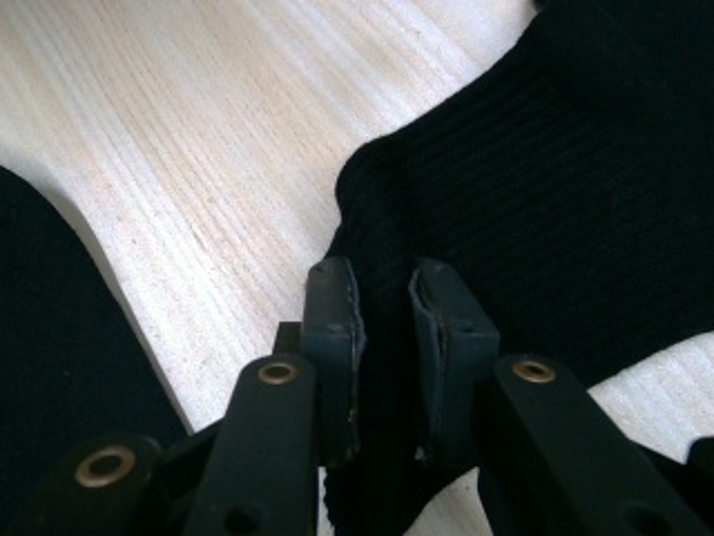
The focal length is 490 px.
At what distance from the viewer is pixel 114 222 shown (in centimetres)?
12.5

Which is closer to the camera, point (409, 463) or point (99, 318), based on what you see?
point (409, 463)

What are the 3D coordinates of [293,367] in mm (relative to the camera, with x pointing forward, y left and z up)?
(71, 9, -15)

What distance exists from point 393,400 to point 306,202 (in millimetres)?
56

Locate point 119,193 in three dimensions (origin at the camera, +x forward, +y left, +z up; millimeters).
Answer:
(127, 64, 20)

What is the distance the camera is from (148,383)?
11.5 centimetres

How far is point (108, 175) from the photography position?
0.419 feet

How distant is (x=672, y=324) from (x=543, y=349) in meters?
0.026

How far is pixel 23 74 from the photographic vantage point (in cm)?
13.5

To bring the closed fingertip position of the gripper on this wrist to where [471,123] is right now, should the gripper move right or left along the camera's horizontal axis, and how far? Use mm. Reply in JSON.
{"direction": "right", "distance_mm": 20}

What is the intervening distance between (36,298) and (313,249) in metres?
0.072

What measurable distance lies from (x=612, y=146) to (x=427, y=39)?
2.24 inches

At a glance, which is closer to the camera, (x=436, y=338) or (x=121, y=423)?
(x=436, y=338)

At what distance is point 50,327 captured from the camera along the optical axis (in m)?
0.118

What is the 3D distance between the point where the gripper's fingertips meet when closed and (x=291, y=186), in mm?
36

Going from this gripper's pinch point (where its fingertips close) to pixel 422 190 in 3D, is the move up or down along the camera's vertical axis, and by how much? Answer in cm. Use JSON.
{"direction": "up", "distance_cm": 2.2}

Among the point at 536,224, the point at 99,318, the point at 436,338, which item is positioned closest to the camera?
the point at 436,338

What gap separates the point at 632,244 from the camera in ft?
0.315

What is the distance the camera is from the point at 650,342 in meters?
0.098

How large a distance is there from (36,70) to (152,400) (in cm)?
10.1

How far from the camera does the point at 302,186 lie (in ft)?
0.405

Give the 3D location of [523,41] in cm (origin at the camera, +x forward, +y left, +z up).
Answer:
(10.7, -3.6, 4.9)

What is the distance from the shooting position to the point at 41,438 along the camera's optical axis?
11.3 centimetres

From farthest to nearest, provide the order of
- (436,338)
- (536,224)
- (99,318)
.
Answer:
(99,318) → (536,224) → (436,338)

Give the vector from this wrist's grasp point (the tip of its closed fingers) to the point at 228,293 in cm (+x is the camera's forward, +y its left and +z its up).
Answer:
(0.7, 3.6, 0.0)

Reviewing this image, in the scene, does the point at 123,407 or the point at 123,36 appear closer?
the point at 123,407

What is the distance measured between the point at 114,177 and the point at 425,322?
96 mm
